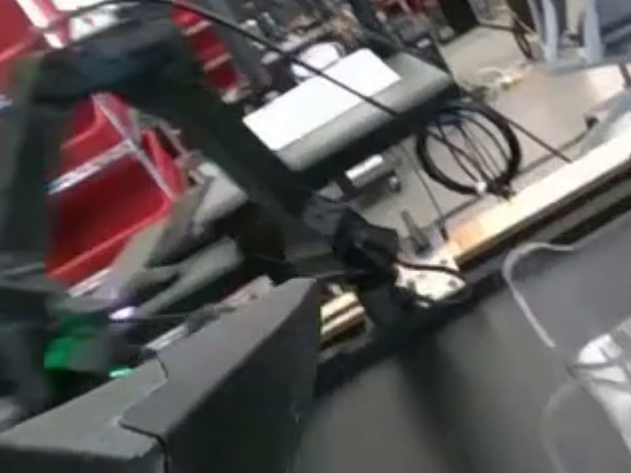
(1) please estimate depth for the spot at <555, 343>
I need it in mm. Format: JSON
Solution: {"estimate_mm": 551}
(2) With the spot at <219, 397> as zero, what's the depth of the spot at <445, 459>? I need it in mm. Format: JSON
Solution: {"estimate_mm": 446}
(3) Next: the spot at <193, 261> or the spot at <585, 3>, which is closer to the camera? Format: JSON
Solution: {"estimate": "spot at <193, 261>"}
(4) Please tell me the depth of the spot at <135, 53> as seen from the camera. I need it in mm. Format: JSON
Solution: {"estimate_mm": 532}
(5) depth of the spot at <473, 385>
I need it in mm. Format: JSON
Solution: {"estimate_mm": 574}
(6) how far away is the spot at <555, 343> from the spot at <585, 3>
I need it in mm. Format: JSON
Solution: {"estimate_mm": 2315}
